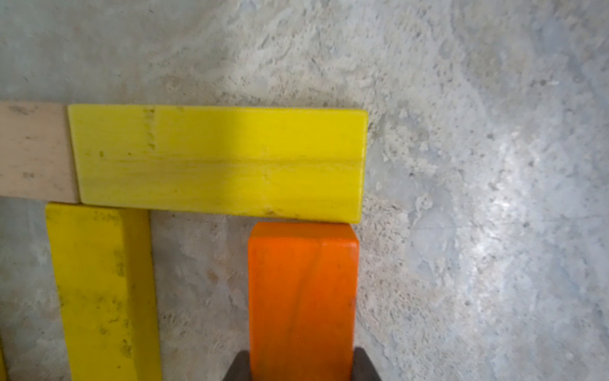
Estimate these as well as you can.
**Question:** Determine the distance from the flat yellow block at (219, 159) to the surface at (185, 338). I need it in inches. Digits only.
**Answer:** 2.8

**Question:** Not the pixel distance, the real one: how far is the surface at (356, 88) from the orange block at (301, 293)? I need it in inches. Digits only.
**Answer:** 2.2

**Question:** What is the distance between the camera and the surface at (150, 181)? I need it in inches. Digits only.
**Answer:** 3.6

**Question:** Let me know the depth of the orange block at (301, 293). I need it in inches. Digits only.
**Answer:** 3.1

